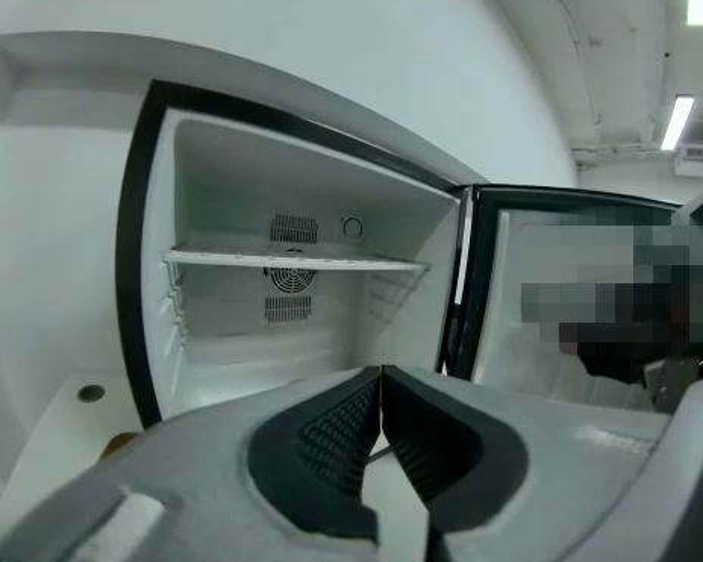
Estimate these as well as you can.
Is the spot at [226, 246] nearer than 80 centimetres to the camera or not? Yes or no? Yes.
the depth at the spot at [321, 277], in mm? About 459 millimetres.
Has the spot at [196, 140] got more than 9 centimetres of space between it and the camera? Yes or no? Yes.
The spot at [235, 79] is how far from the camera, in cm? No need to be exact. About 39 centimetres.
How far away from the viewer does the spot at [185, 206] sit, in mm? About 280 millimetres.
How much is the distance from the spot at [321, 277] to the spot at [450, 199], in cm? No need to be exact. About 28 centimetres.
